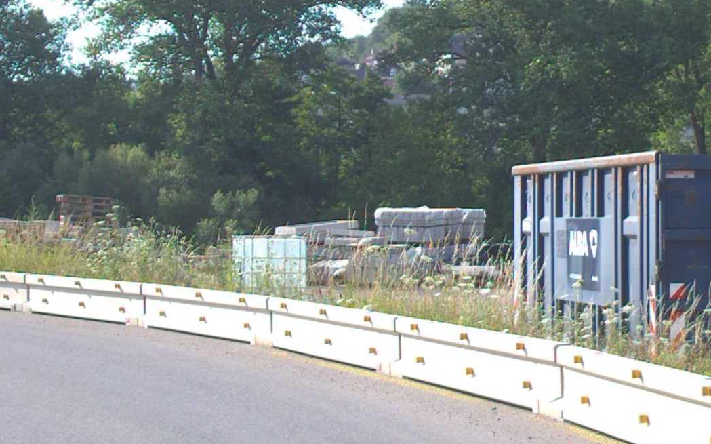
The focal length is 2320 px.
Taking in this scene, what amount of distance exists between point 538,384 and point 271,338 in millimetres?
7916

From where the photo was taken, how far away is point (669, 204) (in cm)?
2188

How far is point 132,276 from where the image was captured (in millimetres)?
28919

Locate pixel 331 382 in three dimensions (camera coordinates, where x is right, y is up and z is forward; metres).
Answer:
(-0.20, -1.33, 19.37)

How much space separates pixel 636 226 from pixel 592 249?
188 centimetres

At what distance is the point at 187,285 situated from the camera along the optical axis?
26749mm

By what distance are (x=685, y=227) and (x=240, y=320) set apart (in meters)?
5.81

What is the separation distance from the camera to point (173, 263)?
29148 mm

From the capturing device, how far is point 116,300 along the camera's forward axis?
28954 mm

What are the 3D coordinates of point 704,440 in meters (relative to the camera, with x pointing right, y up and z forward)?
(2.01, -1.26, 13.35)

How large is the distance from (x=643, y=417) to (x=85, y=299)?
16.1 m

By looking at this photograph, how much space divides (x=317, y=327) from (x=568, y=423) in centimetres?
727

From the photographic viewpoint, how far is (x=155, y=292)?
91.0 ft

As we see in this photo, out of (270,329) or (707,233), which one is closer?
(707,233)

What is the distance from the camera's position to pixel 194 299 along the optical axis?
26.6 meters

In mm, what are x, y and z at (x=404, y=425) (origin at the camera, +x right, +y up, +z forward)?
(334, -1378, 15808)

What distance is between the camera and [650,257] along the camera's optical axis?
22773 millimetres

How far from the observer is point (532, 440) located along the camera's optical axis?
14739mm

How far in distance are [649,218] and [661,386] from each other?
8.70 metres
